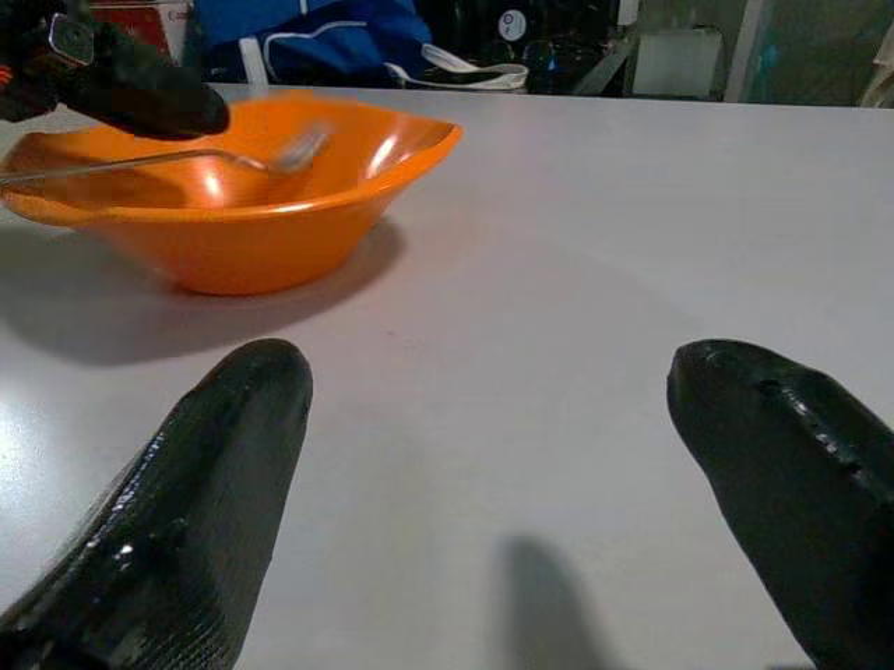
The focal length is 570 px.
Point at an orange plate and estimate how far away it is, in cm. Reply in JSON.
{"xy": [228, 229], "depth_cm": 18.0}
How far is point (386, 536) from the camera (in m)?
0.14
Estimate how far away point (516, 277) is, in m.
0.25
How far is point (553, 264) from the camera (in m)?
0.26
